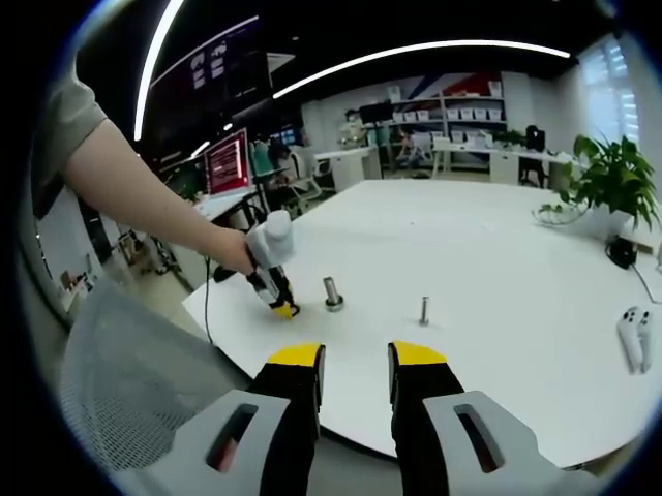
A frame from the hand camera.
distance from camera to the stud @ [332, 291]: 39.2 centimeters
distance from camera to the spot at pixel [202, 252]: 28.0 centimeters
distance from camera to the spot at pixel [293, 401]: 6.2 centimeters
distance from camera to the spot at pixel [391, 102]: 448.9 centimeters
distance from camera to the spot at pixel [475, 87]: 326.6 centimeters
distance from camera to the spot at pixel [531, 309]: 28.0 centimeters
